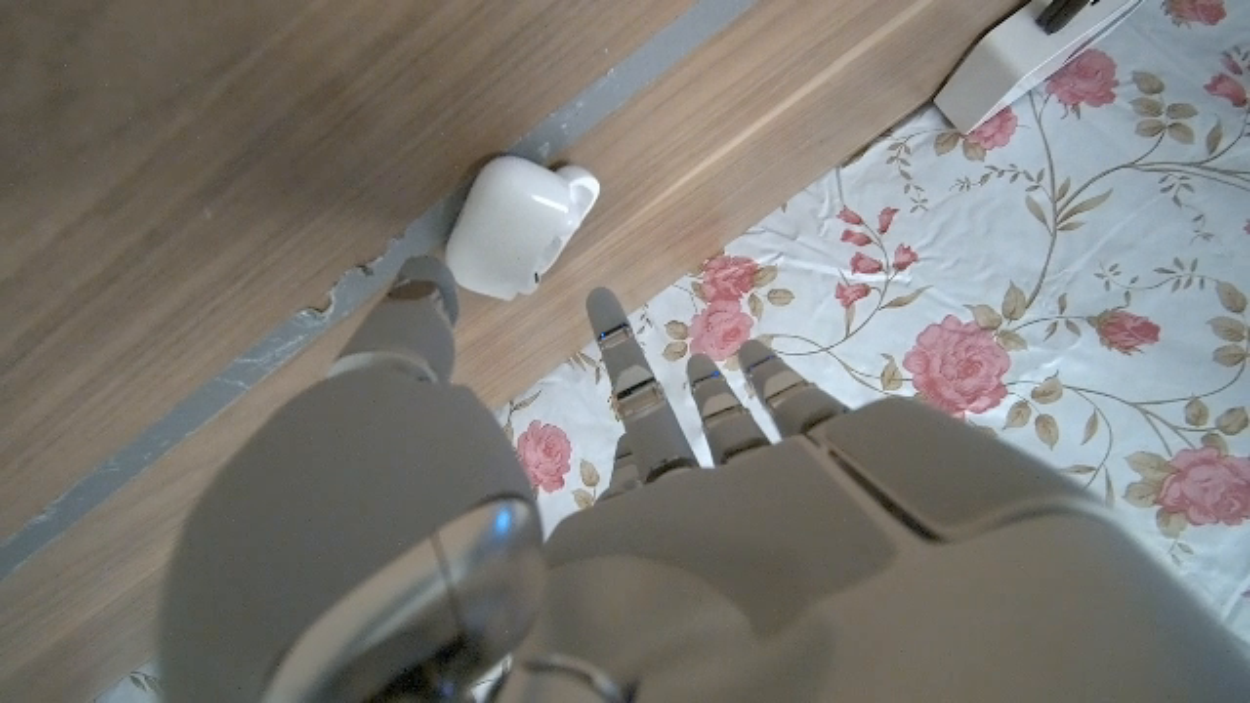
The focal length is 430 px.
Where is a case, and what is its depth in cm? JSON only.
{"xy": [518, 225], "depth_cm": 16.1}
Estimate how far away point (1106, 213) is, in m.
0.364
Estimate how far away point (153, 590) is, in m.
0.310
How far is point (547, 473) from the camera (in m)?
0.429
